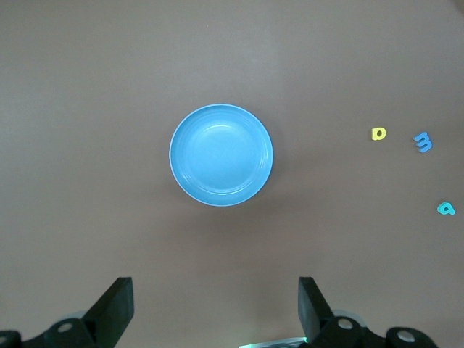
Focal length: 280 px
Input: How much is the width of the blue plate in millimetres?
Output: 194
Input: What is the depth value of the blue plate in millimetres?
Output: 546
